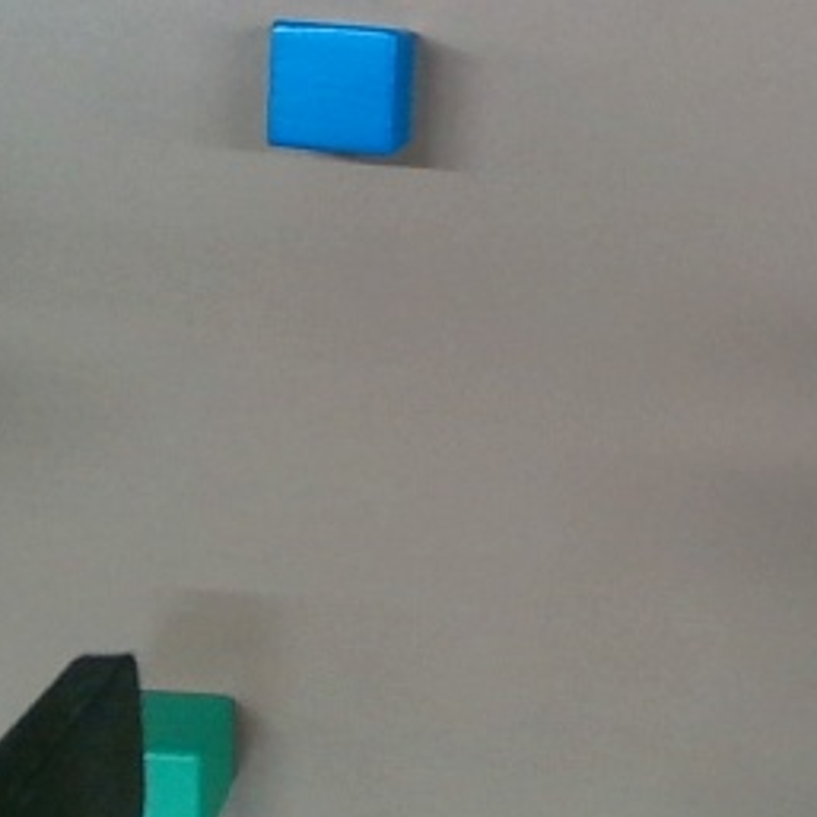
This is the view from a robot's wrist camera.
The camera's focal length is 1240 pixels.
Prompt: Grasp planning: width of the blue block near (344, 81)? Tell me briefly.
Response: Roughly 5.5 cm.

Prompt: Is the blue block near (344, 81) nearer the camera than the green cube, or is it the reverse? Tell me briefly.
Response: The blue block is nearer.

